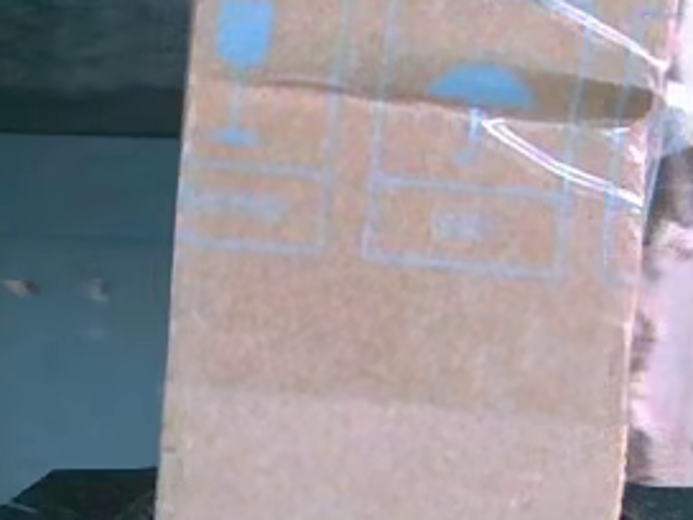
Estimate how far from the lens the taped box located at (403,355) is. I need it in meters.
0.121
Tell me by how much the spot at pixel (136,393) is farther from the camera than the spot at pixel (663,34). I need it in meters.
0.329
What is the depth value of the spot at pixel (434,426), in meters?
0.120
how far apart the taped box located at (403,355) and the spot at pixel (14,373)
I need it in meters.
0.366
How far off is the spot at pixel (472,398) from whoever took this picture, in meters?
0.121
